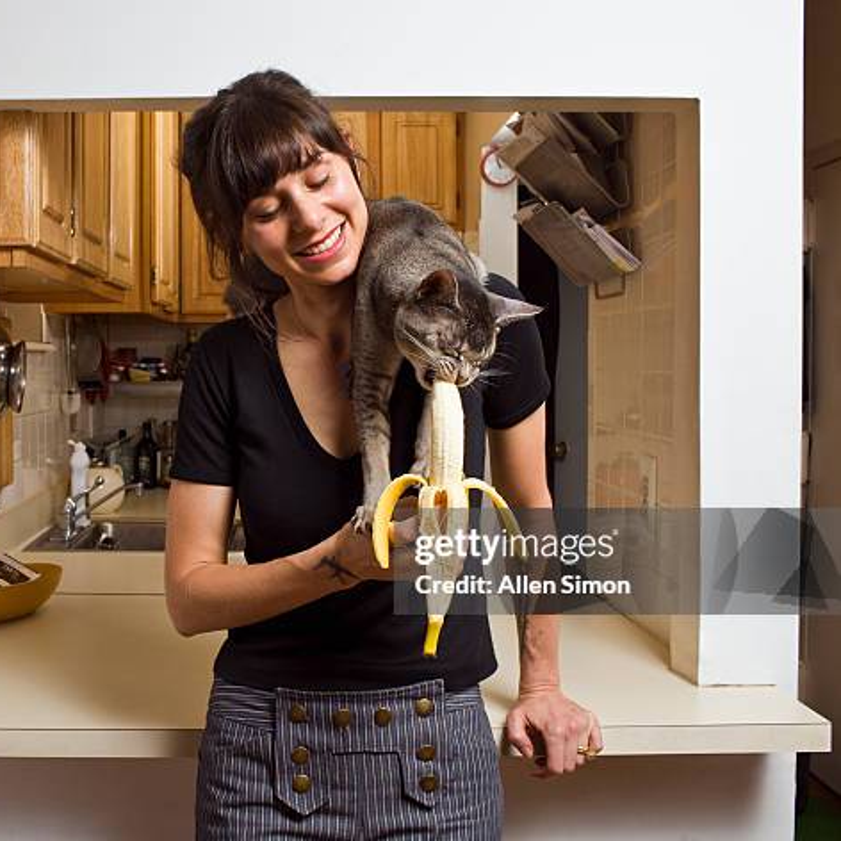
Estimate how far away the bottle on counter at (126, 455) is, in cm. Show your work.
Endpoints: (129, 431), (125, 479)
Physical size ≈ 17.2 cm
Apparent size = √((129 − 125)² + (479 − 431)²) = 48 px
Focal length ≈ 1050 px
Distance = focal length × physical size / apparent size = 1050 × 17.2 / 48 = 376.2 cm
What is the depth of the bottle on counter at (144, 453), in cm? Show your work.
Endpoints: (148, 419), (146, 488)
Physical size ≈ 25.2 cm
Apparent size = √((148 − 146)² + (488 − 419)²) = 69 px
Distance = focal length × physical size / apparent size = 1050 × 25.2 / 69 = 383.5 cm
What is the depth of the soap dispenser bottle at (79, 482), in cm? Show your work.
Endpoints: (79, 440), (81, 524)
Physical size ≈ 24.0 cm
Apparent size = √((81 − 79)² + (524 − 440)²) = 84 px
Distance = focal length × physical size / apparent size = 1050 × 24.0 / 84 = 300.0 cm
